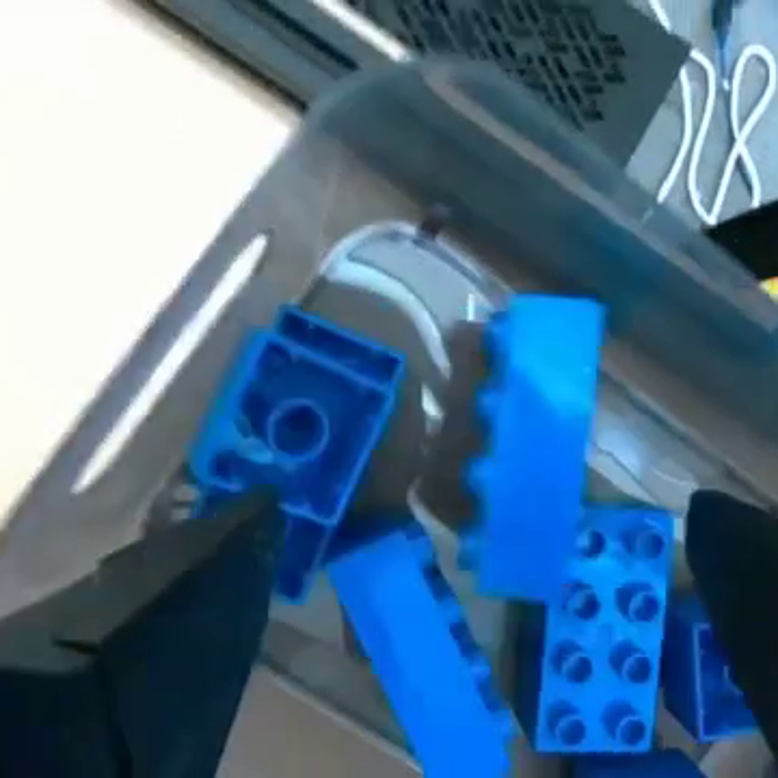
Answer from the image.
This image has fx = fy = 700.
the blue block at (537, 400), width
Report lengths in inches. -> Probably around 0.8 inches.
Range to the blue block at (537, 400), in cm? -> Around 15.5 centimetres.
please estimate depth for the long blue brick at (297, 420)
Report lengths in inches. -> Roughly 5.7 inches.
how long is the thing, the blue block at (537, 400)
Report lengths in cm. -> around 6.8 centimetres
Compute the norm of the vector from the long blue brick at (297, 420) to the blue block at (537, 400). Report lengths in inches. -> Roughly 2.1 inches.
